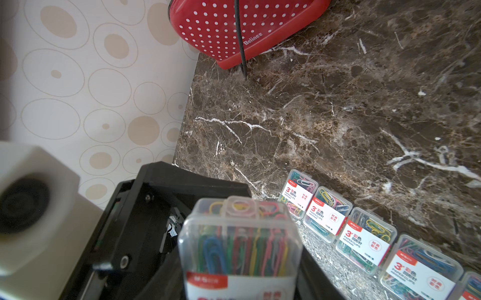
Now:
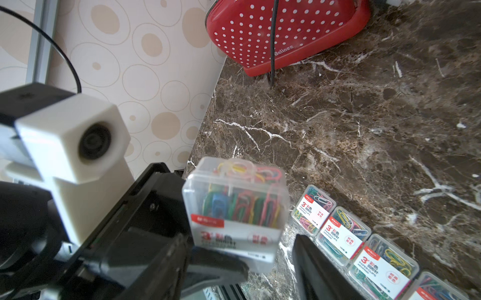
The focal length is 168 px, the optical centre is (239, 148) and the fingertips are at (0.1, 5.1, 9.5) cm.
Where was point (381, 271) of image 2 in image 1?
[364, 241]
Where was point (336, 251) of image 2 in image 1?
[322, 230]
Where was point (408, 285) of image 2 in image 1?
[389, 250]
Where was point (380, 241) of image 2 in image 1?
[361, 214]
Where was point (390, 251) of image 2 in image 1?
[370, 221]
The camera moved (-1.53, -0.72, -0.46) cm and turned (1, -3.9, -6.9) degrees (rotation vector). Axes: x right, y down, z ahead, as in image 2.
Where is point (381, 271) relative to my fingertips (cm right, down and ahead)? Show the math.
Same point in image 1: (364, 241)
Lens distortion: small, but non-square pixels can throw off triangulation
Depth ≈ 21.9 cm
Right of the camera ≈ 18.5 cm
Down from the camera ≈ 15.0 cm
From the fingertips = (right, down, depth) − fingertips = (18.5, 15.0, 21.9) − (0.1, 5.1, 9.5) = (18.4, 9.9, 12.4) cm
Between the fingers? no
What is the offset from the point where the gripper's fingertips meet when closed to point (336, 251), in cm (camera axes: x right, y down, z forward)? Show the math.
Same point in image 1: (322, 230)
Lens distortion: small, but non-square pixels can throw off triangulation
Depth ≈ 25.8 cm
Right of the camera ≈ 14.9 cm
Down from the camera ≈ 14.8 cm
From the fingertips = (right, down, depth) − fingertips = (14.9, 14.8, 25.8) − (0.1, 5.1, 9.5) = (14.8, 9.7, 16.3) cm
Between the fingers? no
